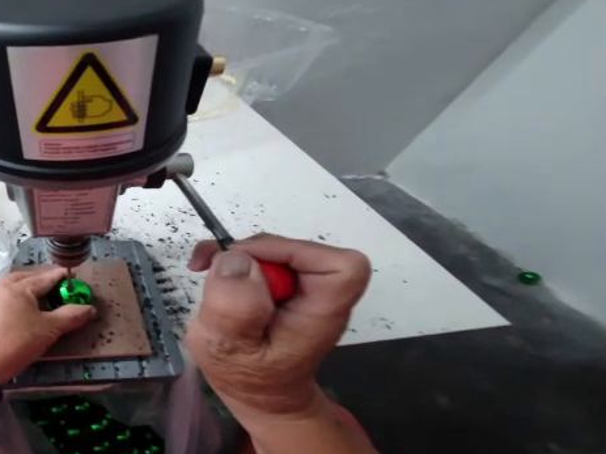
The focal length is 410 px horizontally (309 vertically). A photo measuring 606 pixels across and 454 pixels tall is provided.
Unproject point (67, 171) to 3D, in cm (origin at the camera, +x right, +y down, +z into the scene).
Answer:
(-6.5, -2.3, 12.0)

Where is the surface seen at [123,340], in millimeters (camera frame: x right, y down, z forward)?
(-121, 123, 322)

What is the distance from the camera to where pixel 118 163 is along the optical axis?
0.129 meters

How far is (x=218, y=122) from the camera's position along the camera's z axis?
2.180 ft

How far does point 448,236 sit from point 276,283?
158.0 cm

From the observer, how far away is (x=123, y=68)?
0.101 m

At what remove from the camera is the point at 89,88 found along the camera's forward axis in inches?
3.90

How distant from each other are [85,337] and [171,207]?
24.4 cm

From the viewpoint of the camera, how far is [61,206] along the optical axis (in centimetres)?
17.1

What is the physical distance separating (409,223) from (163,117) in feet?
5.363

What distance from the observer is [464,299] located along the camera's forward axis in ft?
1.769

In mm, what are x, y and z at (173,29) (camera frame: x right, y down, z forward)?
(-29, -75, 117)

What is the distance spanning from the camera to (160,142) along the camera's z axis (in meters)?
0.140

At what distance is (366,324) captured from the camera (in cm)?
47.0

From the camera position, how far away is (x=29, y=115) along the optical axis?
99mm
